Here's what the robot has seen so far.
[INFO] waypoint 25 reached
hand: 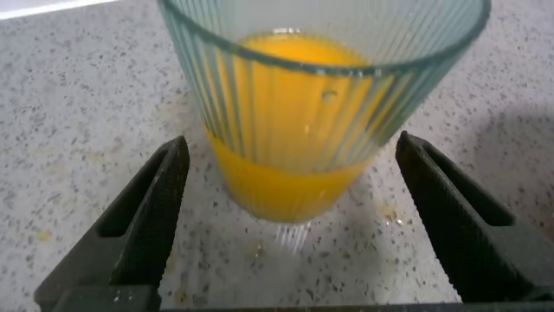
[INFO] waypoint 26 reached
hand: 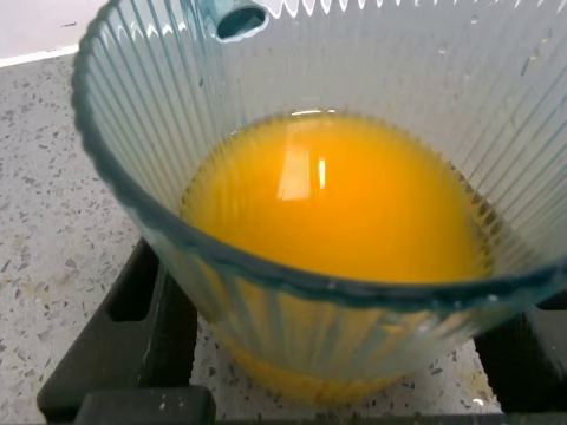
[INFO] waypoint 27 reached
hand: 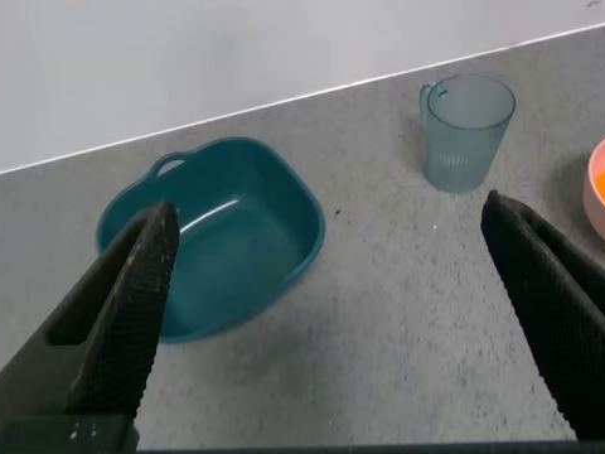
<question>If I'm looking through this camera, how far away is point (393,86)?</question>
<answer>591 mm.</answer>
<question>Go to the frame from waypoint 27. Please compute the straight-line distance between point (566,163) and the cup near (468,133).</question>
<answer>172 mm.</answer>
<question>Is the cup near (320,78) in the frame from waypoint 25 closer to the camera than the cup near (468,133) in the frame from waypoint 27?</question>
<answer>Yes.</answer>
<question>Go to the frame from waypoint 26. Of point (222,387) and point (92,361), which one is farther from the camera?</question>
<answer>Point (222,387).</answer>
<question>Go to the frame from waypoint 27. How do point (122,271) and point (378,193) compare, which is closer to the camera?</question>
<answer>Point (122,271).</answer>
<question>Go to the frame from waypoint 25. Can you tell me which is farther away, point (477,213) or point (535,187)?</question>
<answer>Point (535,187).</answer>
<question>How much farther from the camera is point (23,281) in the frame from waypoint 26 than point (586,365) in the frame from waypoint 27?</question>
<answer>71 mm.</answer>
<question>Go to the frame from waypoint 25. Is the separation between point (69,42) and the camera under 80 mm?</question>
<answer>No.</answer>
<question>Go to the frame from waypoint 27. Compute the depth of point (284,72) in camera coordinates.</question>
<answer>577 mm.</answer>
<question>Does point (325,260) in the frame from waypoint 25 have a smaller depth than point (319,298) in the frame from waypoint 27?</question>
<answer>Yes.</answer>
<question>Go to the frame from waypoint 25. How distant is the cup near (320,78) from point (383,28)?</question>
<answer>71 mm.</answer>
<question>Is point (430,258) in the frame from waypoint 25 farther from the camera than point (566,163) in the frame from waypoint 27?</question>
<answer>No.</answer>
